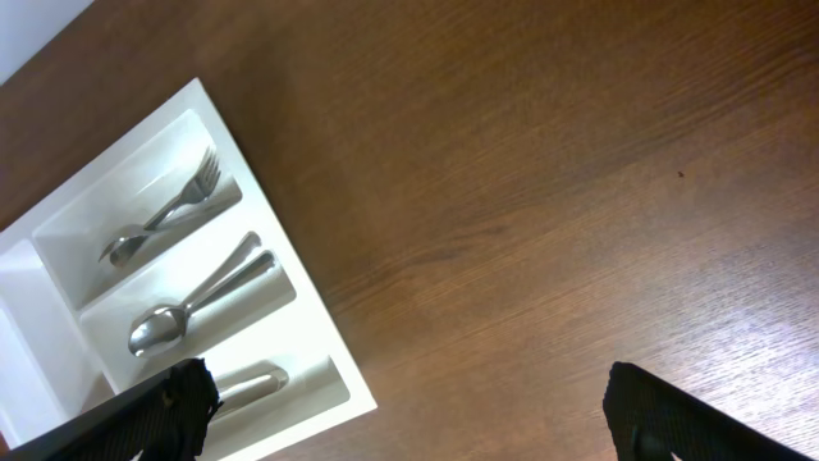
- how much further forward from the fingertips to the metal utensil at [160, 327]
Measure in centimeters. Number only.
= 28.4
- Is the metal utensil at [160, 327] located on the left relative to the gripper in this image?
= yes
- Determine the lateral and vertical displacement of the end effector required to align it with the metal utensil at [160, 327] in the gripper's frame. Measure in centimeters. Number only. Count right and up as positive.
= (-26.4, -20.7)
